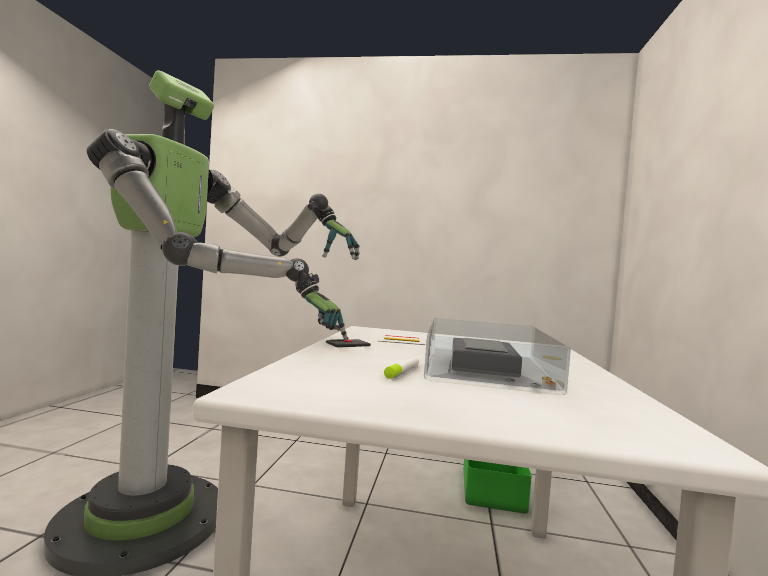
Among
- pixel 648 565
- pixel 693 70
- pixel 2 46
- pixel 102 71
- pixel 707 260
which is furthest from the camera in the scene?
pixel 102 71

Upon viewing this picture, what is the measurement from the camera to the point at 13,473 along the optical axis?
1750 mm

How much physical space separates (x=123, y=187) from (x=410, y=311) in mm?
1762

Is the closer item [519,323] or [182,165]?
[182,165]

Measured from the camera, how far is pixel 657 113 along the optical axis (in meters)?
2.082

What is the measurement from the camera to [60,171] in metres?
2.495

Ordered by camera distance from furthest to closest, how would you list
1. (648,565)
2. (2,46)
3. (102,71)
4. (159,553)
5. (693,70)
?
(102,71) > (2,46) > (693,70) > (648,565) > (159,553)

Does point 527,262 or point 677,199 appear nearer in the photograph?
point 677,199

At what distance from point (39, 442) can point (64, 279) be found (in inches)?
39.63

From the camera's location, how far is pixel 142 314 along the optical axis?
4.547 feet

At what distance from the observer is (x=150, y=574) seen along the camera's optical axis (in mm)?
1247

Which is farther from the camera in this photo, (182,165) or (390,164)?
(390,164)

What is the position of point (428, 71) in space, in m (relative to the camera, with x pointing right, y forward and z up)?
(0.274, 2.566, 1.332)

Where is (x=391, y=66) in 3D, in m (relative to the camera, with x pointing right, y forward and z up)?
(0.047, 2.603, 1.382)

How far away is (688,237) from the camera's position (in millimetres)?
1719

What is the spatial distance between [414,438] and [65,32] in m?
3.173

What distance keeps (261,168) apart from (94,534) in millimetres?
2130

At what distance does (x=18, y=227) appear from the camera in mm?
2280

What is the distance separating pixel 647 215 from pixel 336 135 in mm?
1833

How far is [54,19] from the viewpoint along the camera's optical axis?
94.06 inches

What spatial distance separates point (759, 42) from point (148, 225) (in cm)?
201.9

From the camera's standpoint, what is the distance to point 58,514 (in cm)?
142.7

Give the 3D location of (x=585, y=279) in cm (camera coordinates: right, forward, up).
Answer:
(118.2, 244.6, 5.0)
